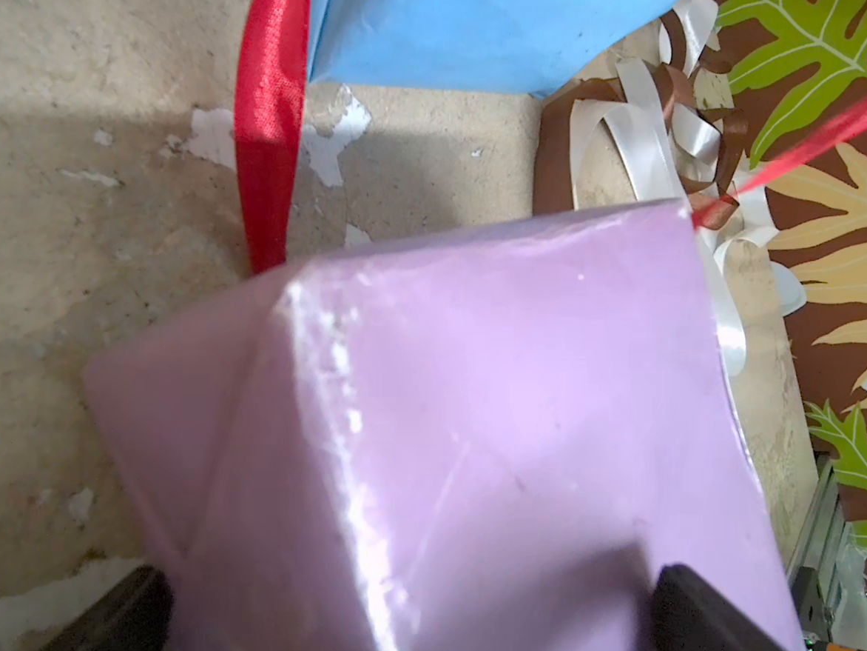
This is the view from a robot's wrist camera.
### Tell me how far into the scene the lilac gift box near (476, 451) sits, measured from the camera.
7.2 cm

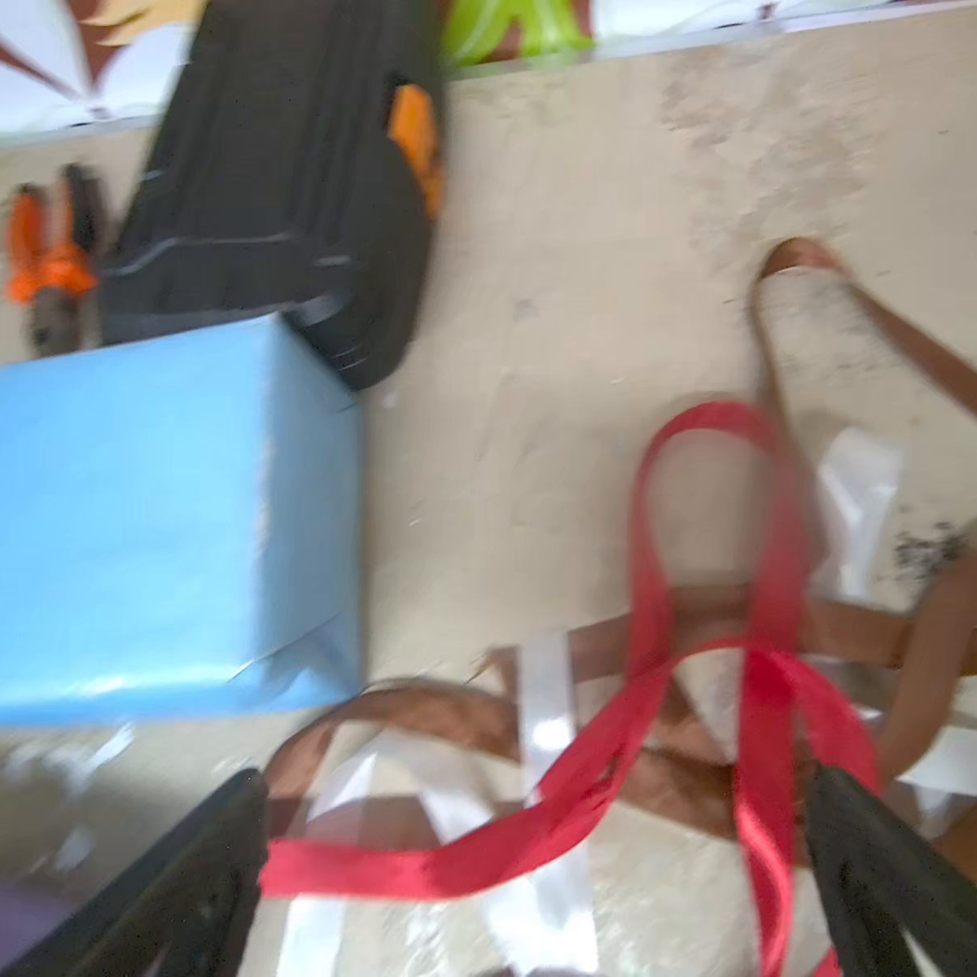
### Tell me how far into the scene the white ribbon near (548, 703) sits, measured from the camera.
23.3 cm

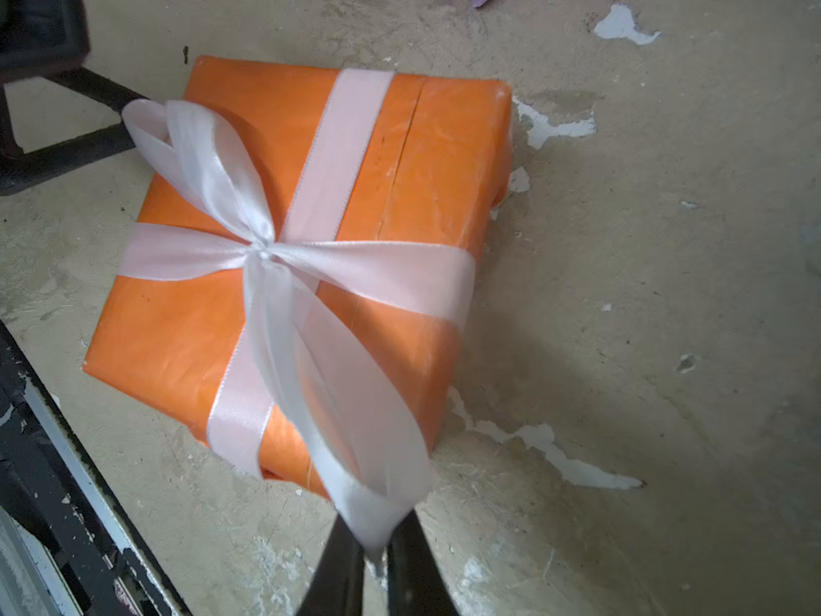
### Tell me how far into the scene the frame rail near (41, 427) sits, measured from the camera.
23.1 cm

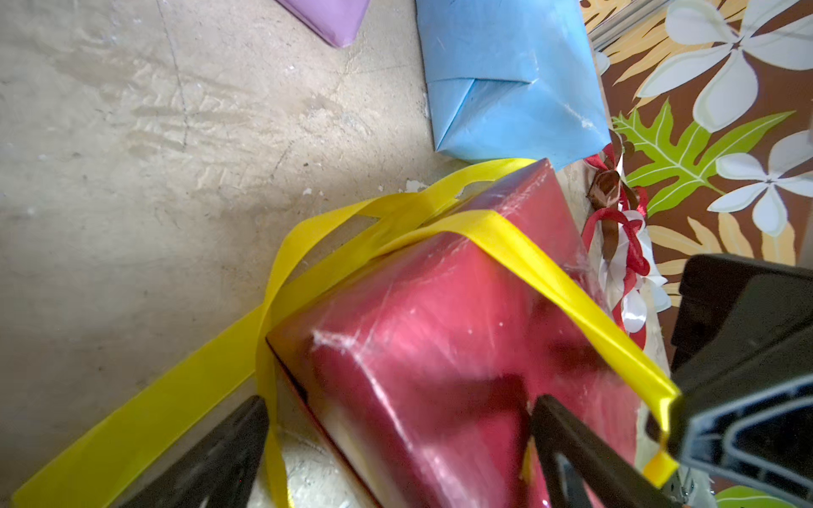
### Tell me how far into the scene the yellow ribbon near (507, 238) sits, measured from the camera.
9.3 cm

